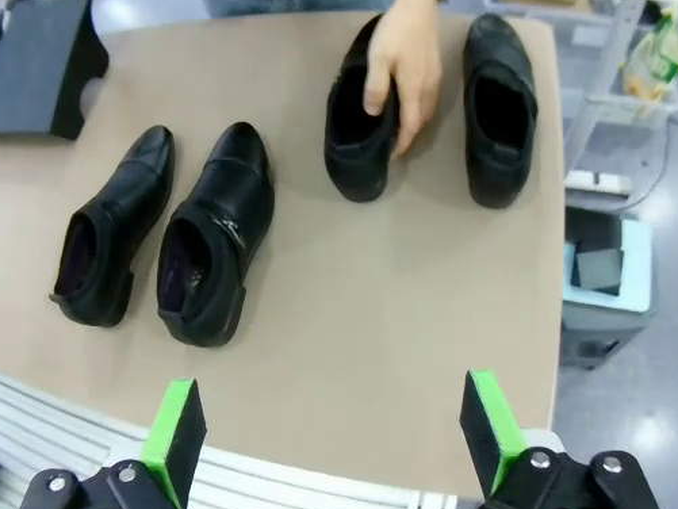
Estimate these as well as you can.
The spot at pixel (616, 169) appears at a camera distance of 1427 millimetres.
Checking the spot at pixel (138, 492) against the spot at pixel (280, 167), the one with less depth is the spot at pixel (138, 492).
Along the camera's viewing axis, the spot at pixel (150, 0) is 2102 millimetres out.
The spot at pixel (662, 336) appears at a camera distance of 1249 millimetres.
